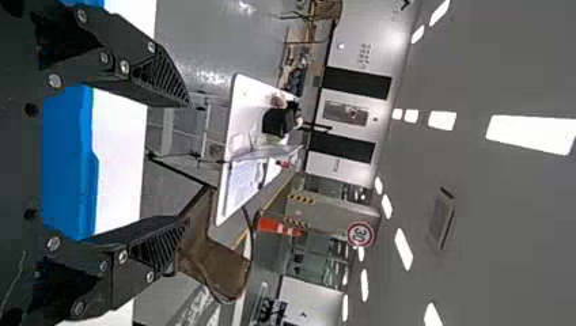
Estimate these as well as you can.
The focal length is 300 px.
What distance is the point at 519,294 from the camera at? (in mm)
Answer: 2290 mm
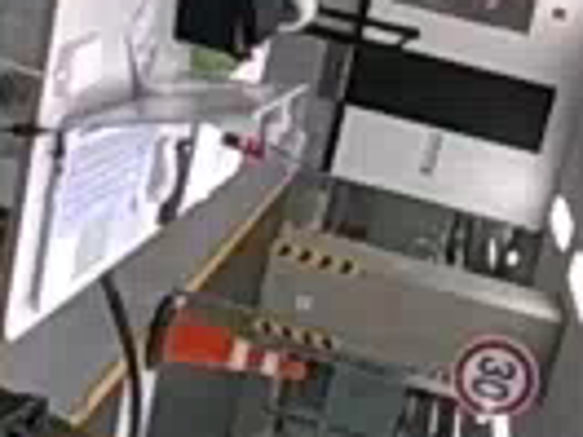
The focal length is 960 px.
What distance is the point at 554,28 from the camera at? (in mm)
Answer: 9222 mm
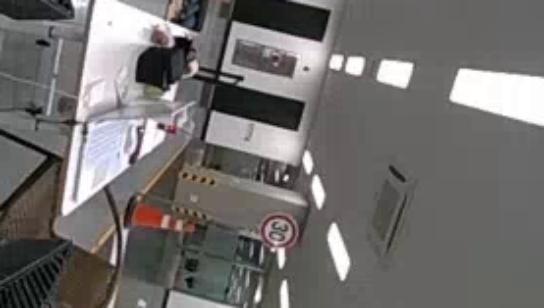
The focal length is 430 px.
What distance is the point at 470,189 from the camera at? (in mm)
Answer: 3094 mm
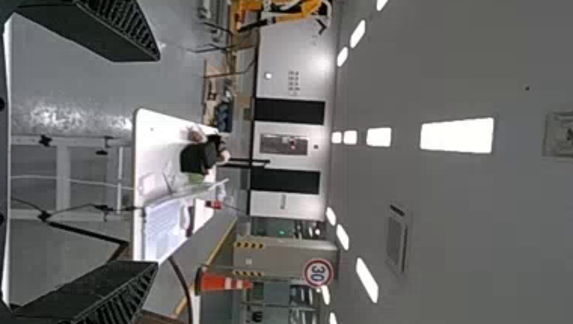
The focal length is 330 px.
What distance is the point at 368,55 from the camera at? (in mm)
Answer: 6162 mm
